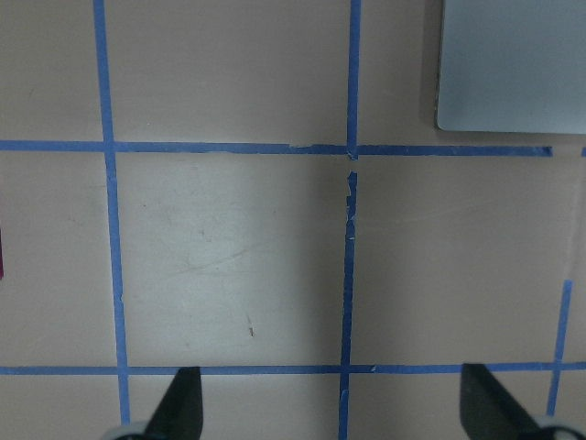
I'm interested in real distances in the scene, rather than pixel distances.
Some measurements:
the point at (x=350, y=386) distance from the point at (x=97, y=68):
17 in.
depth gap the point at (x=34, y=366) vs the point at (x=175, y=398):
13 in.
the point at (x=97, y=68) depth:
16 in.
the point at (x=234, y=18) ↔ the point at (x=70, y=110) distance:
7 in.
